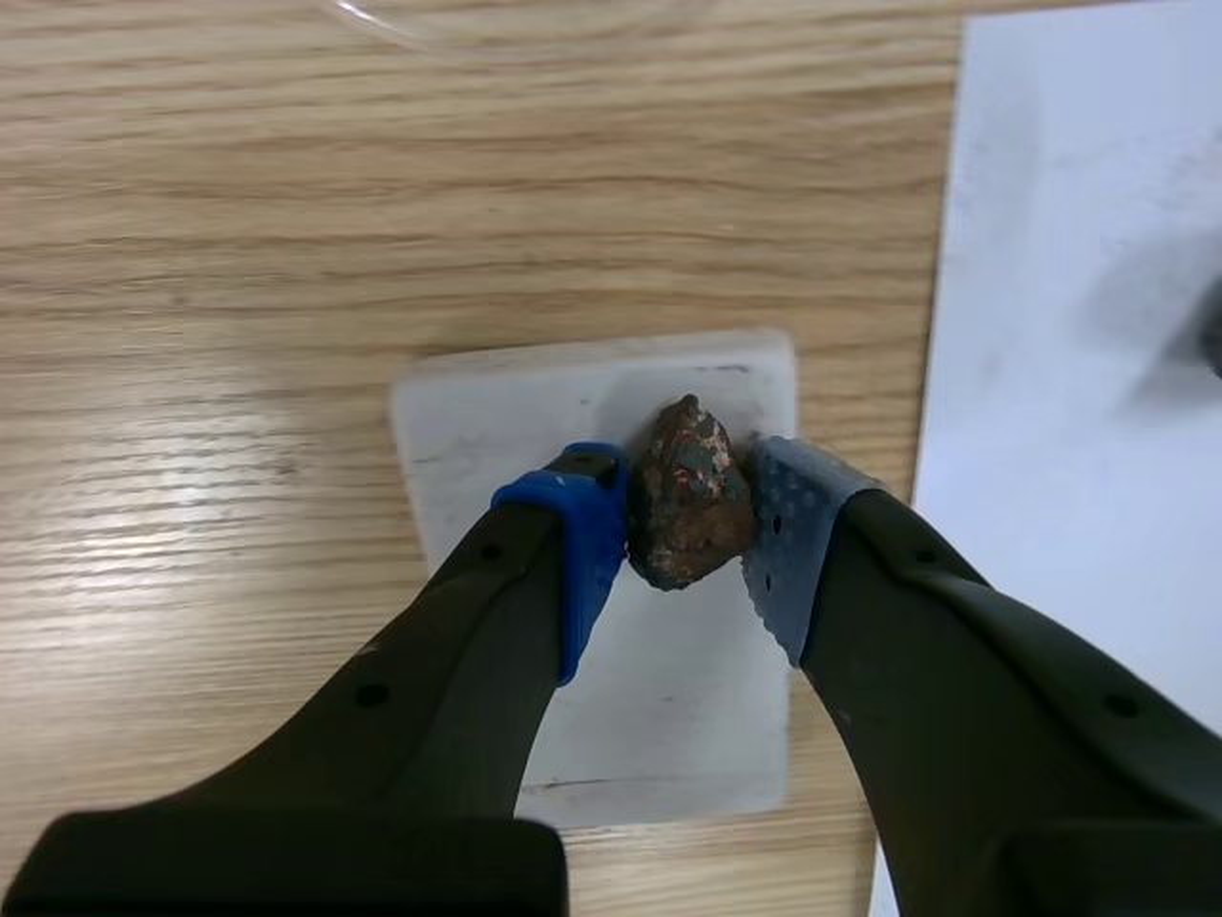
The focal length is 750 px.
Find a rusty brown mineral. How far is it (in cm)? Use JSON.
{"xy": [690, 495], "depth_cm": 11.8}
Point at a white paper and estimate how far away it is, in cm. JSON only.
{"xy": [1072, 469], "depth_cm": 13.1}
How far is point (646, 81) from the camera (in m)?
0.101
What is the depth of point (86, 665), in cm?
14.5
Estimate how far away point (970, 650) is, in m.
0.080
